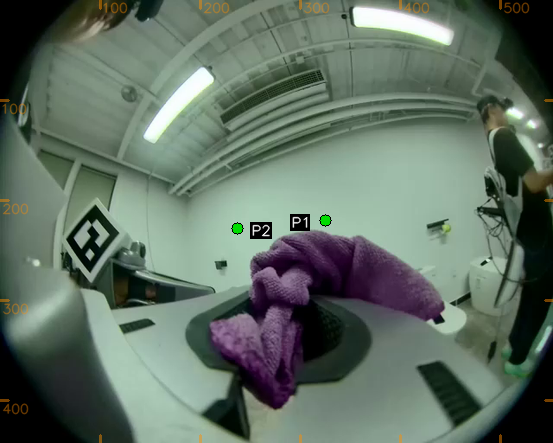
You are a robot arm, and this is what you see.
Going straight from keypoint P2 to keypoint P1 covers 1.30 m.
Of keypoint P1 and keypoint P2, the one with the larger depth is keypoint P2.
